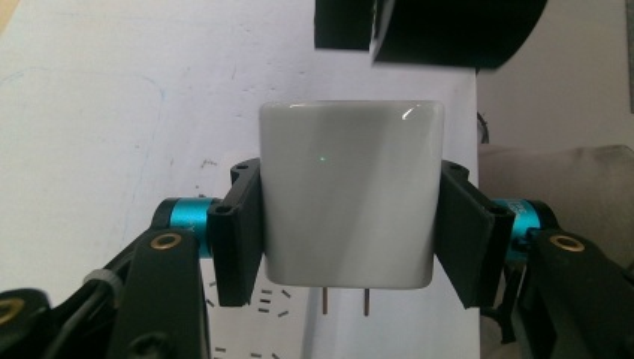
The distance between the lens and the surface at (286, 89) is 317 millimeters.
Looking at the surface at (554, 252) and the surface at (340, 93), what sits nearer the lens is the surface at (554, 252).
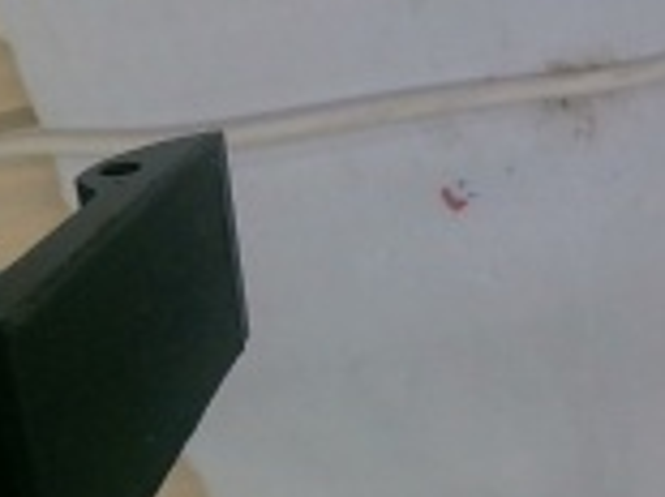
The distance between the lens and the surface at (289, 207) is 322 millimeters.
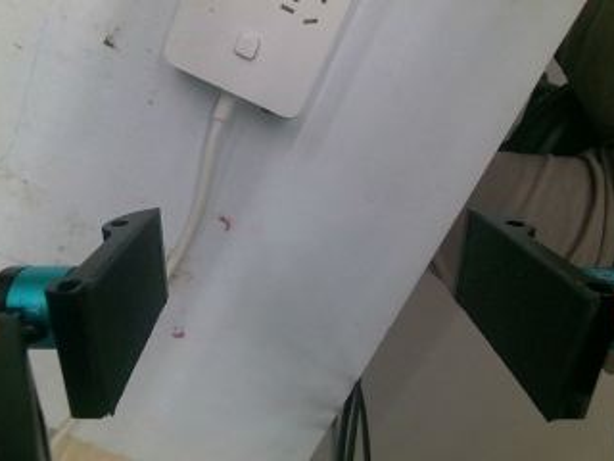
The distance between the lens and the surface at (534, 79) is 278 millimeters.
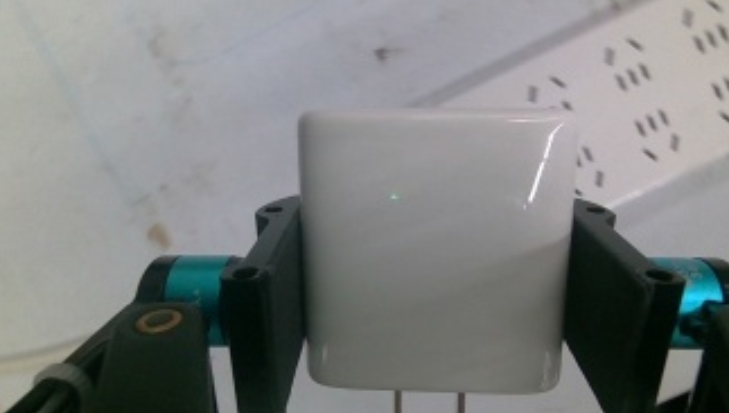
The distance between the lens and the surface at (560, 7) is 267 millimeters.
